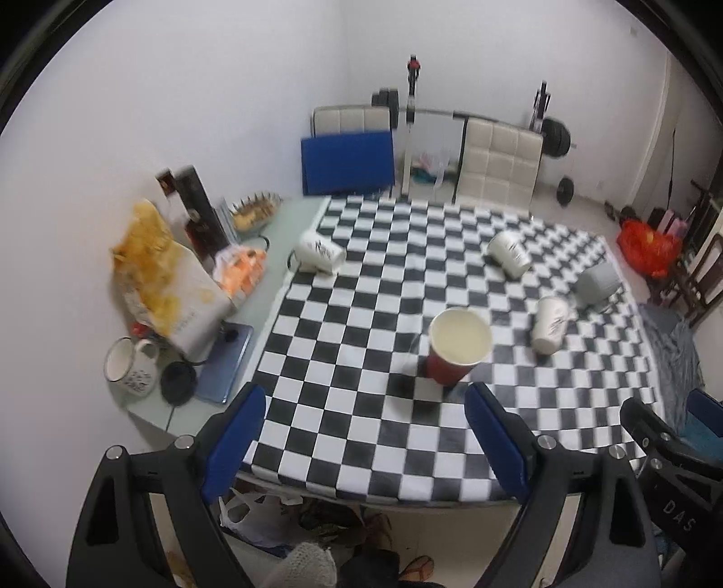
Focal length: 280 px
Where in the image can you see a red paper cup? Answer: (457, 351)
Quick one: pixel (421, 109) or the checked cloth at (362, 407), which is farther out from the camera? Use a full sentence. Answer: Seen from the camera, of the checked cloth at (362, 407) and pixel (421, 109) the further one is pixel (421, 109).
